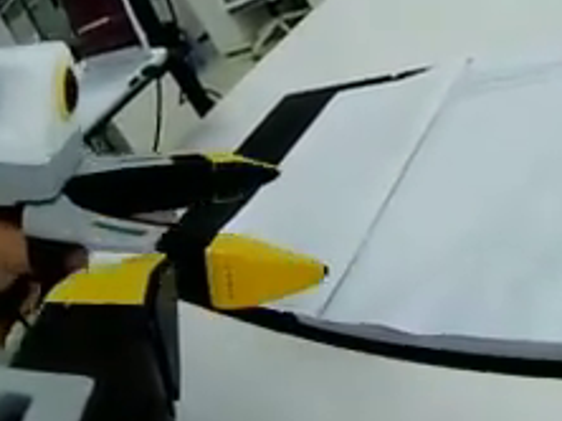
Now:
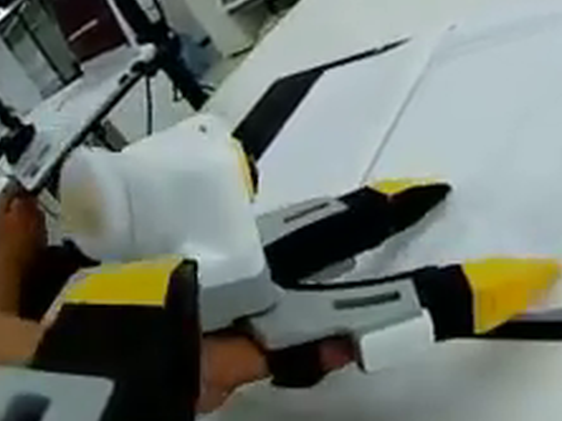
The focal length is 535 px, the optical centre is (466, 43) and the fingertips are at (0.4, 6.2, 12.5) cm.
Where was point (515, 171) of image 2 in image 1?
[532, 212]
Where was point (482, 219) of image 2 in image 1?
[500, 256]
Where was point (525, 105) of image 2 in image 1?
[544, 149]
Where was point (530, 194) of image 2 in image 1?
[547, 235]
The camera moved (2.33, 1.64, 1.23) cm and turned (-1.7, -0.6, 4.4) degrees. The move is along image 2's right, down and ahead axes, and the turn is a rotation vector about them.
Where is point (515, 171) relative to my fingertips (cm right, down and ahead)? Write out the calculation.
Same point in image 1: (532, 212)
Lens distortion: too large to triangulate
Depth ≈ 29.8 cm
Right of the camera ≈ 2.8 cm
Down from the camera ≈ 7.3 cm
Offset = (right, down, depth) - fingertips = (2.8, 7.3, 29.8) - (0.4, 6.2, 12.5) = (2.4, 1.1, 17.3) cm
Between the fingers? no
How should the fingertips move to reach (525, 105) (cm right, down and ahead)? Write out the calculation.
Same point in image 1: (544, 149)
Lens distortion: small
Without the rotation = (544, 149) rotated by (1.7, 0.6, -4.4) degrees = (557, 126)
Shift in x = 557 - 525 = 32 px
Pixels from centre = 557 - 466 = 91 px
Depth = (focal length × move right - pixels from centre × move ahead) / shift = (535 × 2.33 - 91 × 1.23) / 32 = (1246.55 - 111.93) / 32 = 1134.62 / 32 = 35.5 cm
Right of the camera = (x - centre x) × depth / focal length = (525 - 466) × 35.5 / 535 = 3.9 cm
Down from the camera = (y - centre y) × depth / focal length = (105 - 43) × 35.5 / 535 = 4.1 cm
Offset = (right, down, depth) - fingertips = (3.9, 4.1, 35.5) - (0.4, 6.2, 12.5) = (3.5, -2.1, 23.0) cm
Between the fingers? no
